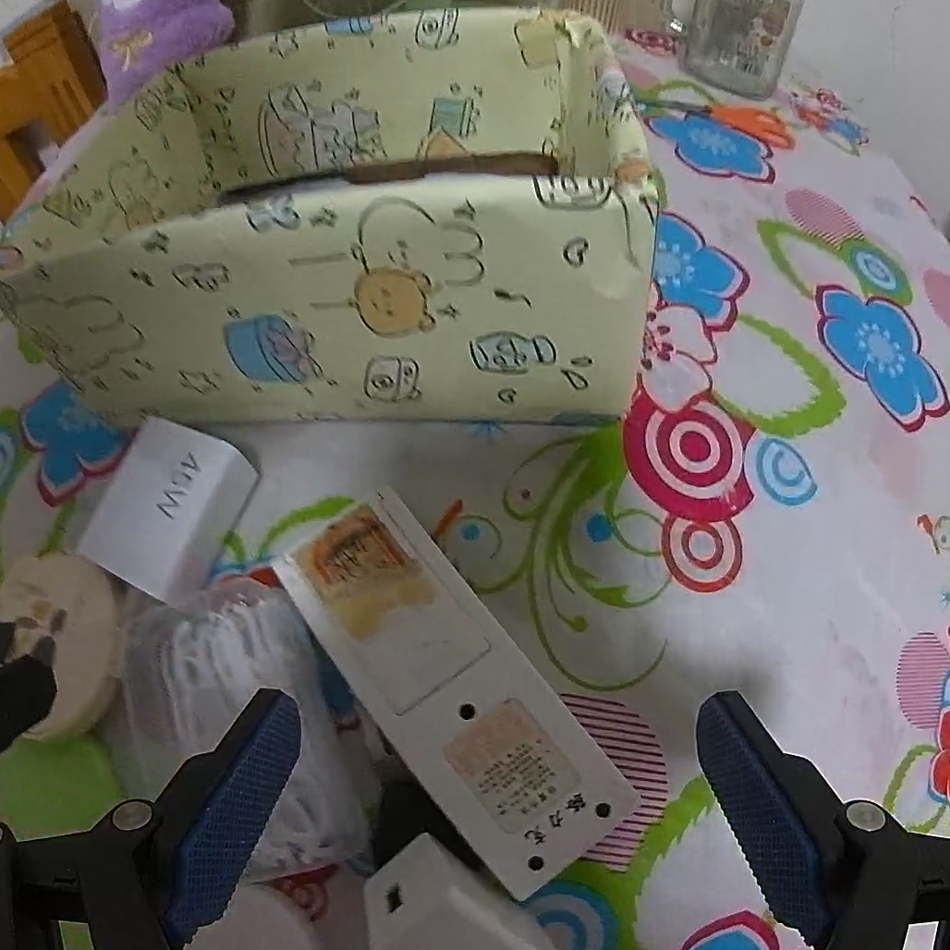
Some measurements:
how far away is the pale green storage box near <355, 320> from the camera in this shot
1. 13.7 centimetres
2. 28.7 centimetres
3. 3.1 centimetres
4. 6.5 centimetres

1.

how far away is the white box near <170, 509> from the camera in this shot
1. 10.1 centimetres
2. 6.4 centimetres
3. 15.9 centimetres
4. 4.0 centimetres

3.

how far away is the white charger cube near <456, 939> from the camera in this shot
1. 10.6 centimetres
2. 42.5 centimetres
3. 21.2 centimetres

1.

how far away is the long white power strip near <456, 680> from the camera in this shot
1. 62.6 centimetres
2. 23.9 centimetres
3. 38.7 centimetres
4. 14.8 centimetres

4.

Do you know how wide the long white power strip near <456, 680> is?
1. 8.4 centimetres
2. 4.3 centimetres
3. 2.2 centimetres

2.

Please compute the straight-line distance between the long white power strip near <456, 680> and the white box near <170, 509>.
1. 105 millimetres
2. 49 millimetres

1.

